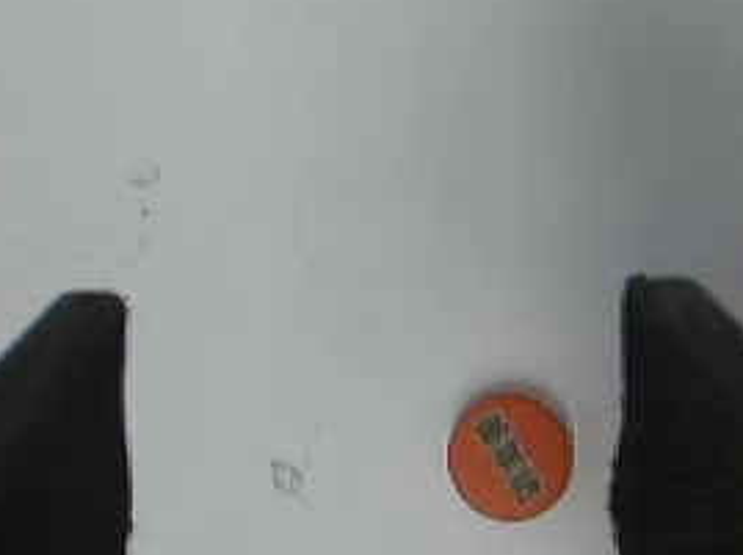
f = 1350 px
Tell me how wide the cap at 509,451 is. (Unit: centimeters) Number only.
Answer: 2.9
